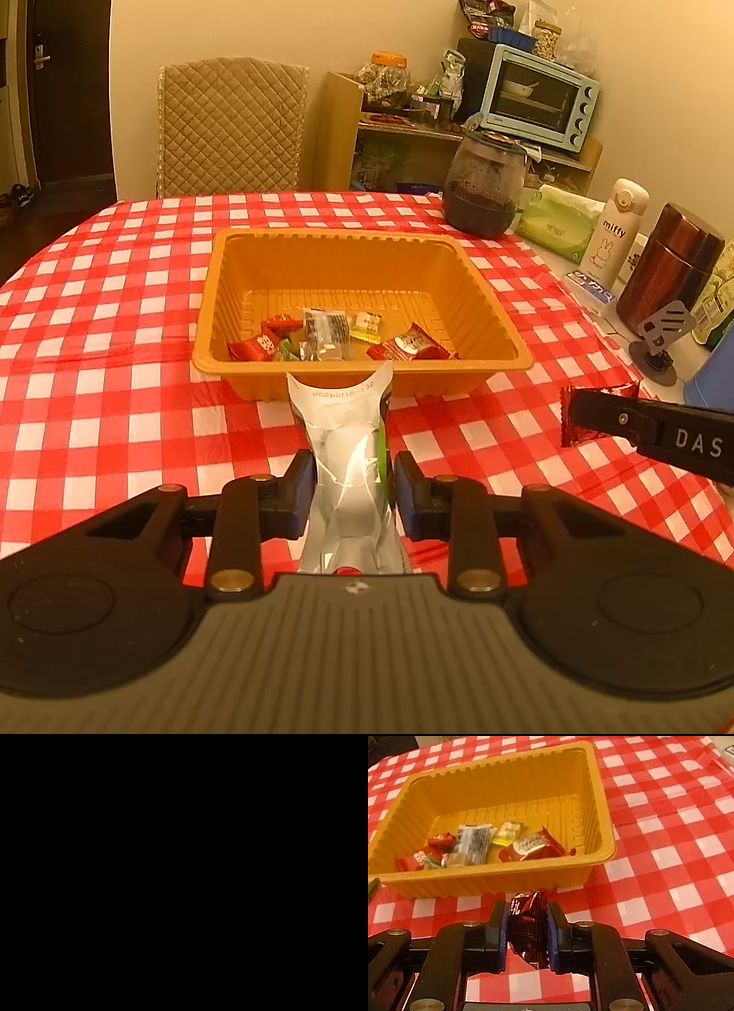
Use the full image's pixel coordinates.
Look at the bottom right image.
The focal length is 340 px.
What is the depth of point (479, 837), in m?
0.403
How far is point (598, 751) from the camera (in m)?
0.542
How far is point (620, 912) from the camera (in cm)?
30.8
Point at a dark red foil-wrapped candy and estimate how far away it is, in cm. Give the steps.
Location: (525, 923)
Opposite edges: (527, 894), (528, 964)
Apparent size = √((528 - 527)² + (964 - 894)²) = 70 px
Real size ≈ 2.7 cm
Distance = focal length · real size / apparent size = 340 · 2.7 / 70 = 13.1 cm
